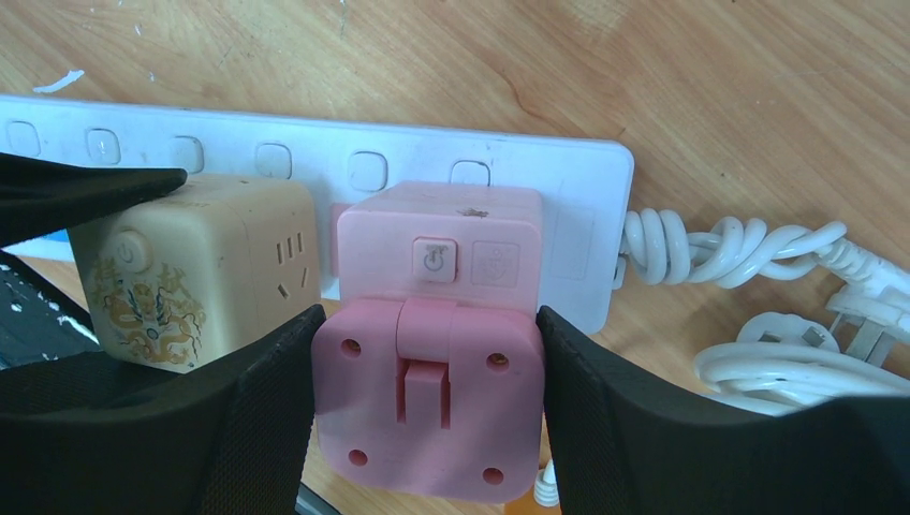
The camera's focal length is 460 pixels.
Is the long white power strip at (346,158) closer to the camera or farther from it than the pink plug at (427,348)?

Farther.

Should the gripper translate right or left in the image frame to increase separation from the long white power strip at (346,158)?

Right.

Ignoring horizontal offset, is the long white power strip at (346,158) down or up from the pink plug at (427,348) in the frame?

Up.

